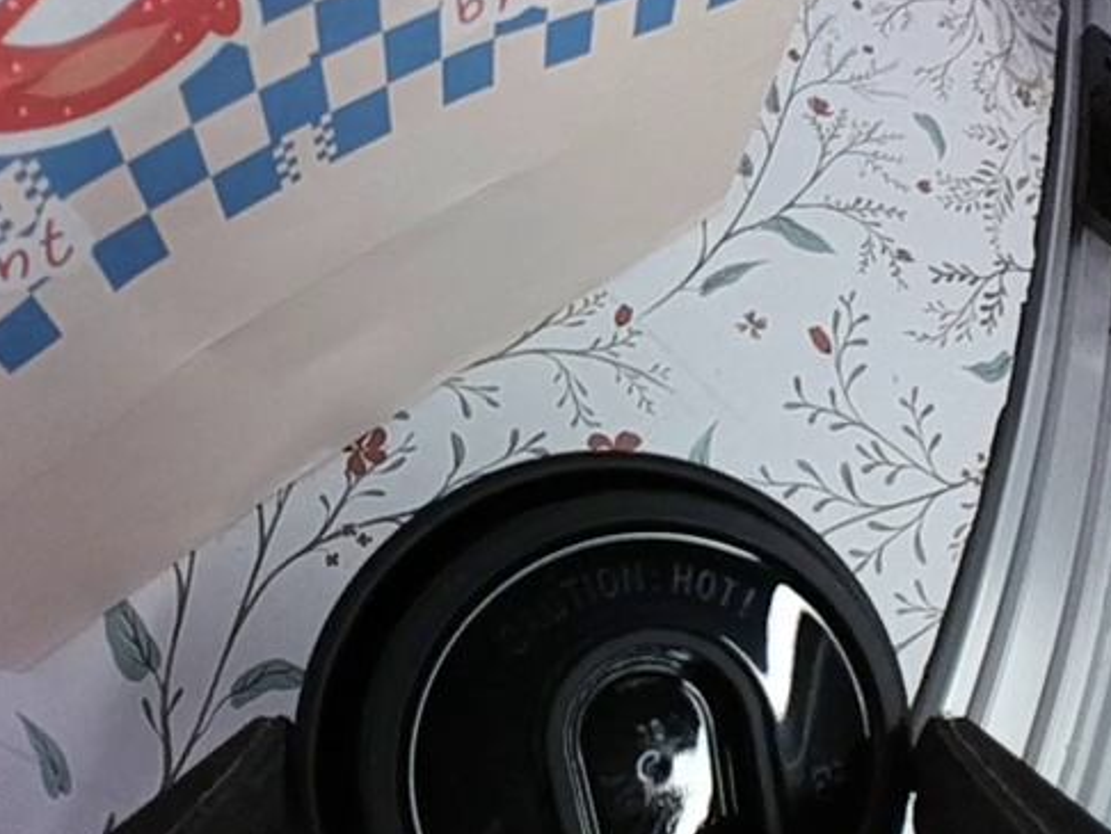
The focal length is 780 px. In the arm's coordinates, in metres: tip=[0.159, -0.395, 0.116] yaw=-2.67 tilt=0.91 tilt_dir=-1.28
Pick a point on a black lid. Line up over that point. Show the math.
Black lid: at (602, 704)
Spot straight below the gripper: (610, 769)
Gap right in the picture ≈ -0.004 m
Gap up in the picture ≈ 0.009 m
Picture right, in the arm's axes = (cos(yaw), sin(yaw)) = (cos(-2.67), sin(-2.67)) = (-0.891, -0.454)
Picture up, in the arm's axes = (-sin(yaw), cos(yaw)) = (0.454, -0.891)
Move = gap right × picture right + gap up × picture up = -0.004 × (-0.891, -0.454) + 0.009 × (0.454, -0.891) = (0.008, -0.006) m
New position = tip + move = (0.159, -0.395) + (0.008, -0.006) = (0.167, -0.401) m
Length of the move = √(0.008² + (-0.006)²) = 0.010 m
Lined up to begin with (within 0.02 m)? 0.010 < 0.02, so yes
